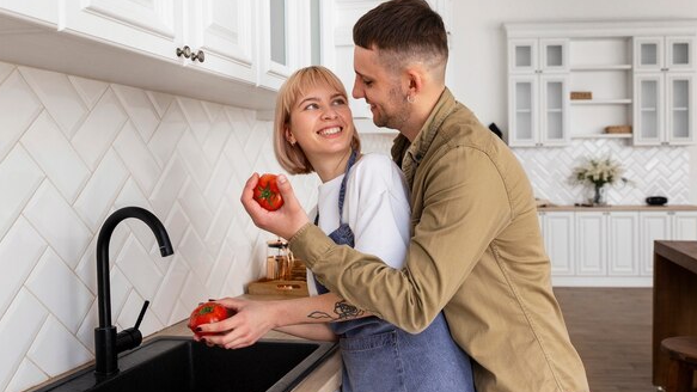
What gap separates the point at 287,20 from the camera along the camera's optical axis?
2.12 m

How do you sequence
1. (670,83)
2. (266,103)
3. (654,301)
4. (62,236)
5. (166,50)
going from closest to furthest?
(166,50) < (62,236) < (266,103) < (654,301) < (670,83)

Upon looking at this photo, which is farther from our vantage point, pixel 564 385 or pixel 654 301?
pixel 654 301

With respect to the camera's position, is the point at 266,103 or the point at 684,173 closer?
the point at 266,103

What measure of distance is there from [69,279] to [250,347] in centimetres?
50

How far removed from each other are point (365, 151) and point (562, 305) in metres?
3.44

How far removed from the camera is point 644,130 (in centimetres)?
800

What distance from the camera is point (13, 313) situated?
1482 mm

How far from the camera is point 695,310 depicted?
4.26m

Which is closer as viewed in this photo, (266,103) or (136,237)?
(136,237)

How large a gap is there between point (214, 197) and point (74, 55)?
1.06 m

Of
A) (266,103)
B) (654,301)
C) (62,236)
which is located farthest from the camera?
(654,301)

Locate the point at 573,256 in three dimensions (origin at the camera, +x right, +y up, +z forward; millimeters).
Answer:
(2521, -677, 7830)

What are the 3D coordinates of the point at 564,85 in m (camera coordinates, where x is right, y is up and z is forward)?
(2.47, 1.26, 7.97)

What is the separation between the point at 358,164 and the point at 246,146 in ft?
3.96

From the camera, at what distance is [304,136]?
1656 millimetres

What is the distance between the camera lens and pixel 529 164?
8.33 meters

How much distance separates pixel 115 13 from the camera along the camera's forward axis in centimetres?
118

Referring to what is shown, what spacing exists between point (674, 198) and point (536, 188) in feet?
5.26

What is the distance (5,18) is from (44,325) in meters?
0.82

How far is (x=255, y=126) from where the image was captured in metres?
2.69

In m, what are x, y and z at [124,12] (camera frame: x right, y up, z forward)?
(-0.38, 0.32, 1.21)

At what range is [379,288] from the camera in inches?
49.7
